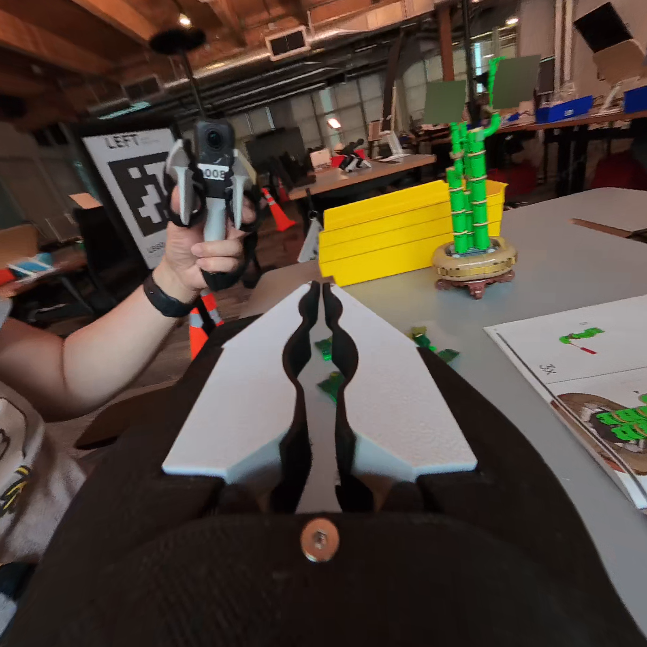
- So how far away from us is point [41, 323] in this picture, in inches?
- 108.1 in.
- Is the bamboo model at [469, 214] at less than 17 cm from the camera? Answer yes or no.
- No.
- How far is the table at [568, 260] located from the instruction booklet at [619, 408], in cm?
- 28.2 cm.
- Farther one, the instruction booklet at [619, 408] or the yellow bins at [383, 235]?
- The yellow bins.
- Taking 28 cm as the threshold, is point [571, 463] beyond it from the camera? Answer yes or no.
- No.
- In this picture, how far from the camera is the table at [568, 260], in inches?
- 16.8 in.
